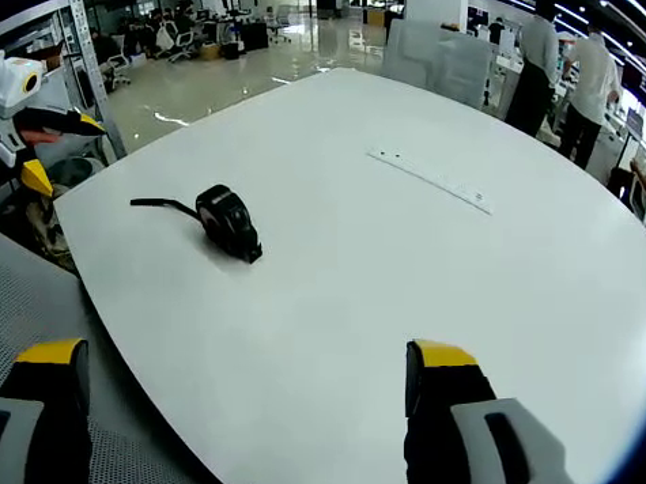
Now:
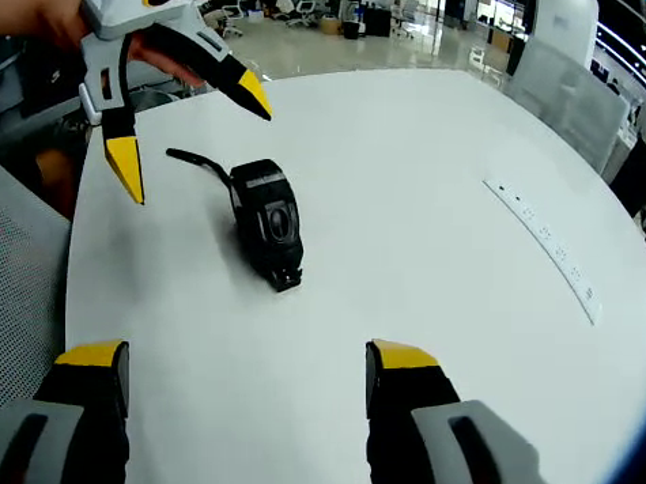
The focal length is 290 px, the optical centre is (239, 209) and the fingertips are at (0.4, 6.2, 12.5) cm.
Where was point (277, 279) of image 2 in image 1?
[247, 256]
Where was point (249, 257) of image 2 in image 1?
[224, 249]
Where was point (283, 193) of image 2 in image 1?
[235, 201]
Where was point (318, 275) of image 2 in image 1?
[275, 247]
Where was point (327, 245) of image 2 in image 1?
[277, 230]
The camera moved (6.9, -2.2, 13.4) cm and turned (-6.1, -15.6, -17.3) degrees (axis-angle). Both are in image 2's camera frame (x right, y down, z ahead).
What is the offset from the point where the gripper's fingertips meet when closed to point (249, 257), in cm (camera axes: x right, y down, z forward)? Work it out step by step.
In image 1: (224, 249)
Lens distortion: small
Without the rotation = (224, 249) rotated by (6.1, 15.6, 17.3) degrees = (296, 224)
Disparity in x = 296 - 249 = 47 px
Pixels from centre = 296 - 239 = 57 px
Depth = (focal length * move right - pixels from centre * move ahead) / disparity = (290 * 6.9 - 57 * 13.4) / 47 = (2001 - 763.8) / 47 = 1237.2 / 47 = 26.3 cm
Right of the camera = (x - centre x) * depth / focal length = (249 - 239) * 26.3 / 290 = 0.9 cm
Down from the camera = (y - centre y) * depth / focal length = (257 - 209) * 26.3 / 290 = 4.4 cm
From the fingertips = (right, down, depth) - fingertips = (0.9, 4.4, 26.3) - (0.4, 6.2, 12.5) = (0.5, -1.8, 13.8) cm
Between the fingers? no
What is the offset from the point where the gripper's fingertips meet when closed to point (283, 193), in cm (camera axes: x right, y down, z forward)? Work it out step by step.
In image 1: (235, 201)
Lens distortion: small
Without the rotation = (235, 201) rotated by (6.1, 15.6, 17.3) degrees = (322, 181)
Disparity in x = 322 - 283 = 39 px
Pixels from centre = 322 - 239 = 83 px
Depth = (focal length * move right - pixels from centre * move ahead) / disparity = (290 * 6.9 - 83 * 13.4) / 39 = (2001 - 1112.2) / 39 = 888.8 / 39 = 22.8 cm
Right of the camera = (x - centre x) * depth / focal length = (283 - 239) * 22.8 / 290 = 3.5 cm
Down from the camera = (y - centre y) * depth / focal length = (193 - 209) * 22.8 / 290 = -1.3 cm
From the fingertips = (right, down, depth) - fingertips = (3.5, -1.3, 22.8) - (0.4, 6.2, 12.5) = (3.1, -7.5, 10.3) cm
Between the fingers? no
